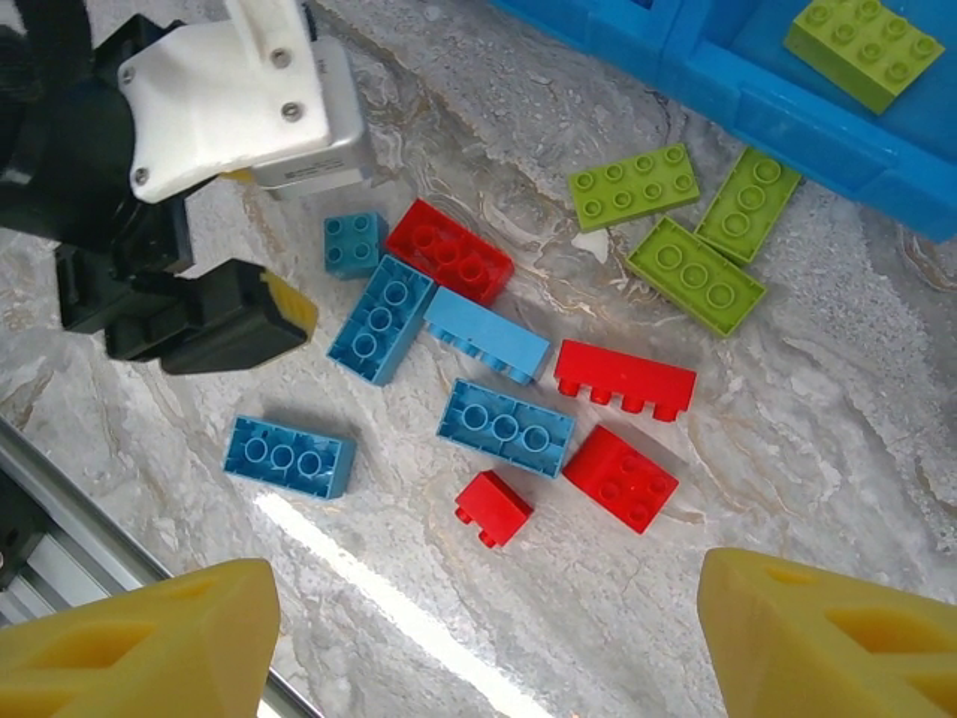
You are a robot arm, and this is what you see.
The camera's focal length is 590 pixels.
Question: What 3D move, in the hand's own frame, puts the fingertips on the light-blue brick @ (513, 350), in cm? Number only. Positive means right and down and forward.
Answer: 1.6, 4.6, 19.1

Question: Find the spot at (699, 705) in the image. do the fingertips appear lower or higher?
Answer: higher

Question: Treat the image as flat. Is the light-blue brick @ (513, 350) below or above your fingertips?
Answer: above

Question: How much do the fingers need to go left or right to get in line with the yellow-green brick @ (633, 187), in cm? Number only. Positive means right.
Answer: 8.1

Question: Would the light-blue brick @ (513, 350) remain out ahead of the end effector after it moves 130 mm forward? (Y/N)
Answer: Y

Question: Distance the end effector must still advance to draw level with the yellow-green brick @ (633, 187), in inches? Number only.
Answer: 9.8

